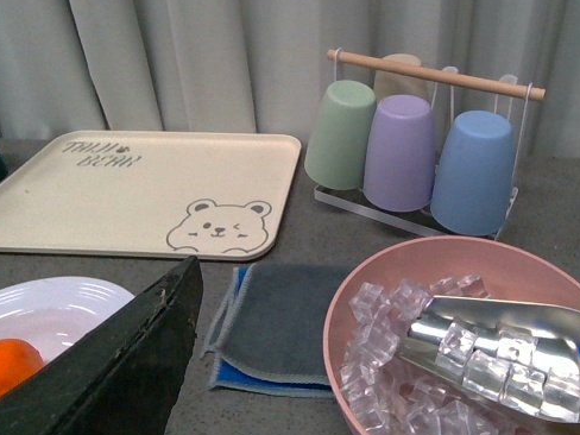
If the plate at (50, 311) were nudged away from the picture's centre line, which way would it travel, left or right?
A) left B) right
A
For the slowest grab of the plate at (50, 311), should the gripper parked at the left or right edge of the picture be used?
A) right B) left
A
